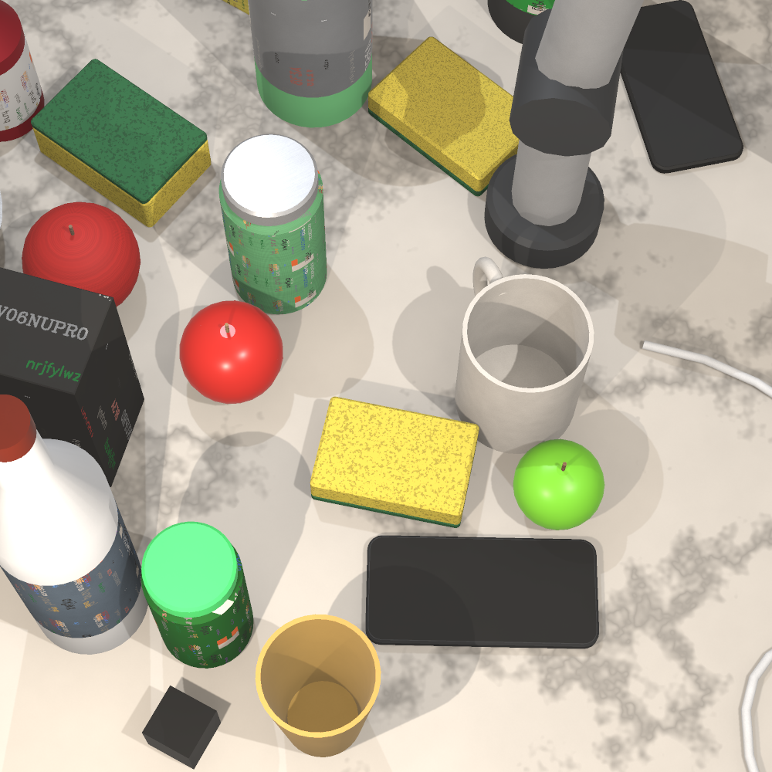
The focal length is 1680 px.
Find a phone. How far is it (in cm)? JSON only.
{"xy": [677, 91], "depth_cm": 126.8}
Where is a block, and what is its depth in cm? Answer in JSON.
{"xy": [181, 727], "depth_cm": 104.2}
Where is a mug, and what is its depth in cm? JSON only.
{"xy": [521, 353], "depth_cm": 118.2}
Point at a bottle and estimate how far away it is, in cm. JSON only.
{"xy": [65, 539], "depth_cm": 91.8}
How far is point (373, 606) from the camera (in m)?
1.10
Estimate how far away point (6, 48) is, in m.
1.17
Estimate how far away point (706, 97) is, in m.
1.27
